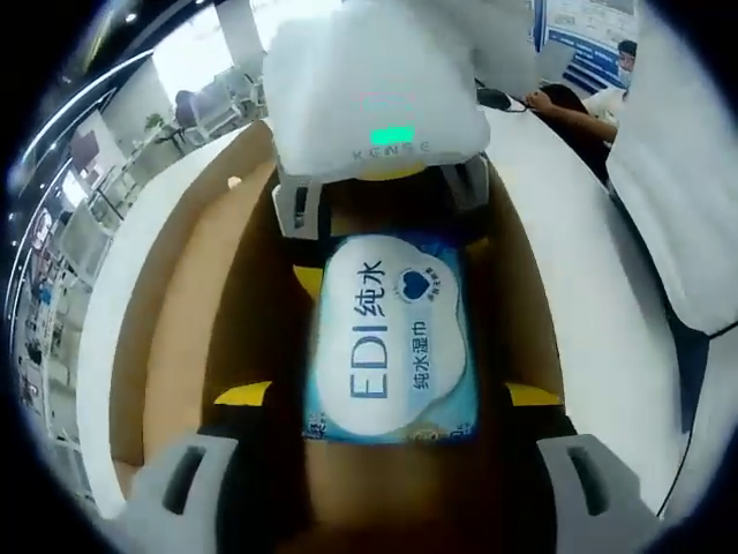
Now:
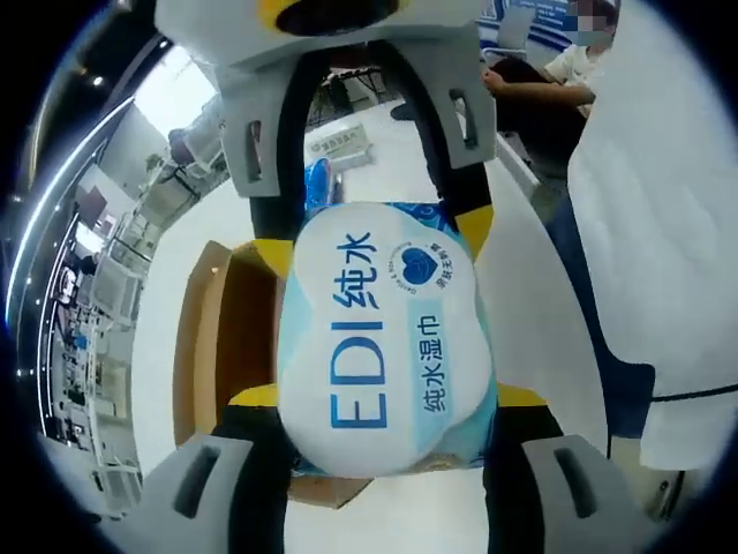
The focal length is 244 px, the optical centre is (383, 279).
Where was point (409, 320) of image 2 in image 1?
moved
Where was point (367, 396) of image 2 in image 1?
moved
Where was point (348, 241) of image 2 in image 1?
moved
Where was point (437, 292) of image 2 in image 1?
moved
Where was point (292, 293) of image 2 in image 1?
moved
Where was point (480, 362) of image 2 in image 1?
moved
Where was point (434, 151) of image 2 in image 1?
moved
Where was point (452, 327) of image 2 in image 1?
moved
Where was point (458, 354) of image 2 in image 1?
moved
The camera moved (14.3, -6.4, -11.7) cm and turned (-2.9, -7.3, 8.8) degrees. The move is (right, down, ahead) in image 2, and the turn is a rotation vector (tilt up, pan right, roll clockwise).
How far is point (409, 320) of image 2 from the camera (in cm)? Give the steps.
Same point in image 1: it moved, so can't triangulate
Estimated depth ~ 8.2 cm
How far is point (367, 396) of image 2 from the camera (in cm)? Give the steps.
Same point in image 1: it moved, so can't triangulate
Estimated depth ~ 6.9 cm
